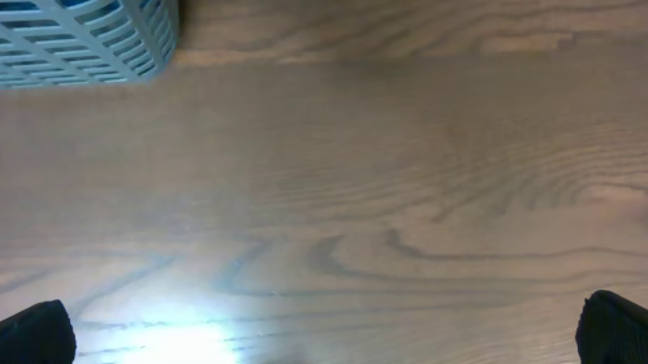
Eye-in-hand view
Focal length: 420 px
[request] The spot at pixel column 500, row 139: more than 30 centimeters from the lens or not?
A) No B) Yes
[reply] B
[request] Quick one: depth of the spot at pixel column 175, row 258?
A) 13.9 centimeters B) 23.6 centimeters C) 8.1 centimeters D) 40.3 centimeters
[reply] D
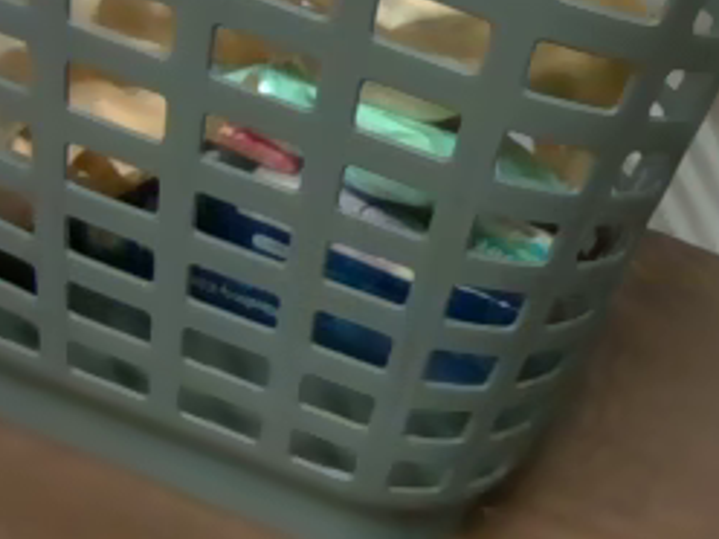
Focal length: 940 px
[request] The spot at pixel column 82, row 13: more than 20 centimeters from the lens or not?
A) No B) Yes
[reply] B
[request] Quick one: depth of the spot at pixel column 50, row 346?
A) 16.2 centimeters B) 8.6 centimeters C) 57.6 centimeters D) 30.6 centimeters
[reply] D
